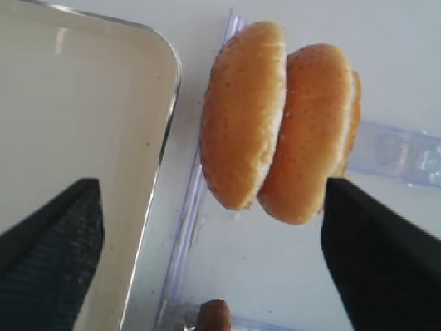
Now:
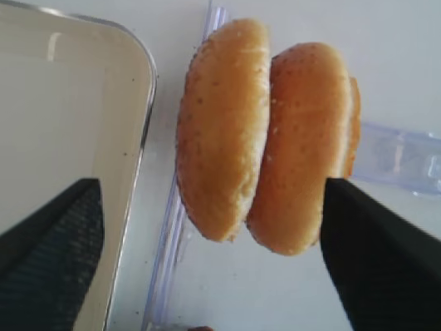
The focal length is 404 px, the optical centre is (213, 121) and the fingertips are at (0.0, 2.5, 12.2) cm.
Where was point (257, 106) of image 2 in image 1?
[276, 88]
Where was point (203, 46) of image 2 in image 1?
[228, 43]
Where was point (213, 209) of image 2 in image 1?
[234, 174]
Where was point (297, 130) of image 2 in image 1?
[307, 113]
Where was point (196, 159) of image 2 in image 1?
[222, 131]
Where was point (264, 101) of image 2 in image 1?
[281, 84]
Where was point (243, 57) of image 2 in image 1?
[264, 50]
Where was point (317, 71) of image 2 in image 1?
[325, 64]
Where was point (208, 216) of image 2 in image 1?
[229, 182]
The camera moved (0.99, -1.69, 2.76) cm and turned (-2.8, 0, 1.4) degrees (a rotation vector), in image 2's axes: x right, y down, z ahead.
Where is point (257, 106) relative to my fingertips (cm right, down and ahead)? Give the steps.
Match in image 1: (276, 88)
Lens distortion: small
Without the rotation = (276, 88) rotated by (2.8, 0, -1.4) degrees = (275, 66)
Shift in y = 66 - 106 = -40 px
Pixels from centre = 66 - 121 = -55 px
Depth = (focal length * move down - pixels from centre * move ahead) / shift = (404 * (-1.69) - (-55) * 2.76) / (-40) = (-682.76 - (-151.8)) / (-40) = -530.96 / (-40) = 13.3 cm
Right of the camera = (x - centre x) * depth / focal length = (257 - 213) * 13.3 / 404 = 1.4 cm
Down from the camera = (y - centre y) * depth / focal length = (106 - 121) * 13.3 / 404 = -0.5 cm
Offset = (right, down, depth) - fingertips = (1.4, -0.5, 13.3) - (0.0, 2.5, 12.2) = (1.4, -3.0, 1.1) cm
Would closing now pinch that exact spot? no
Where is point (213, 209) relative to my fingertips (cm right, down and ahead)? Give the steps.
Match in image 1: (234, 174)
Lens distortion: small
Without the rotation = (234, 174) rotated by (2.8, 0, -1.4) degrees = (235, 154)
Shift in y = 154 - 209 = -55 px
Pixels from centre = 154 - 121 = 33 px
Depth = (focal length * move down - pixels from centre * move ahead) / shift = (404 * (-1.69) - 33 * 2.76) / (-55) = (-682.76 - 91.08) / (-55) = -773.84 / (-55) = 14.1 cm
Right of the camera = (x - centre x) * depth / focal length = (213 - 213) * 14.1 / 404 = 0.0 cm
Down from the camera = (y - centre y) * depth / focal length = (209 - 121) * 14.1 / 404 = 3.1 cm
Offset = (right, down, depth) - fingertips = (0.0, 3.1, 14.1) - (0.0, 2.5, 12.2) = (0.0, 0.6, 1.9) cm
Would closing now pinch that exact spot? no
